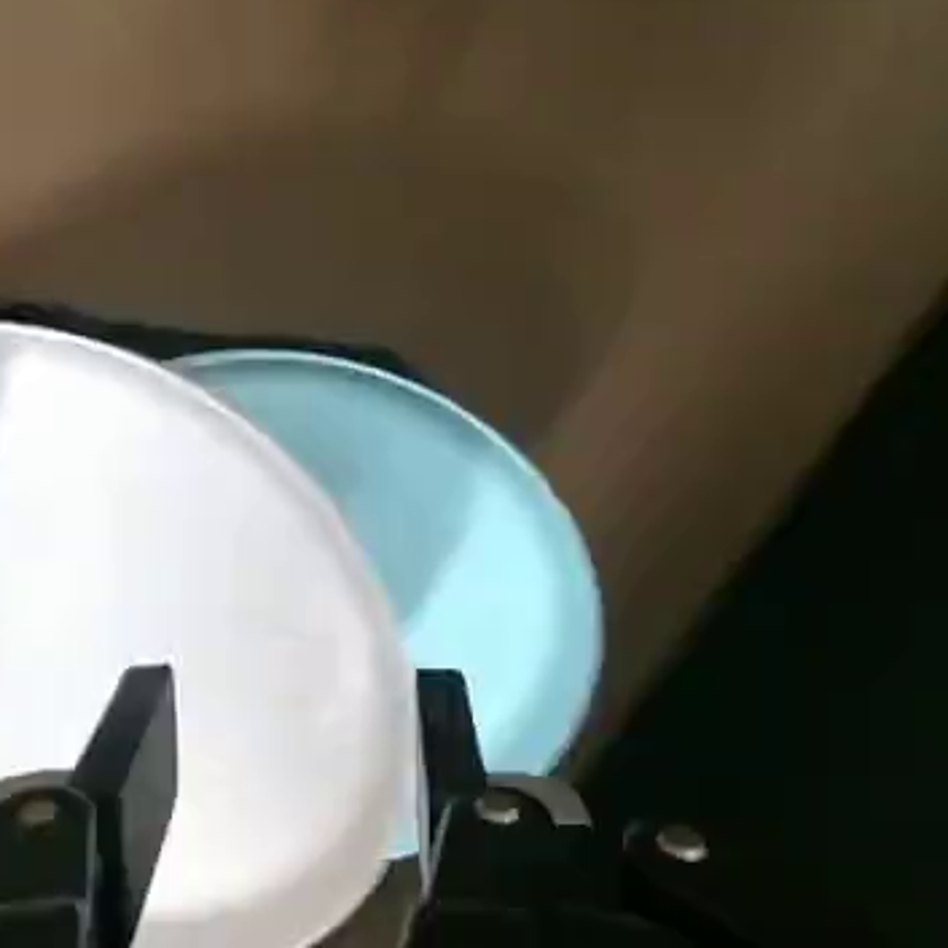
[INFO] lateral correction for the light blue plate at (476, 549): Right.
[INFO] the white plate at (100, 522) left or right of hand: Left.
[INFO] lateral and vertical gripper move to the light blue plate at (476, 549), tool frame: 45 mm to the right; 27 mm down.
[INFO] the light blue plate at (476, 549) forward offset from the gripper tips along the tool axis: 169 mm.
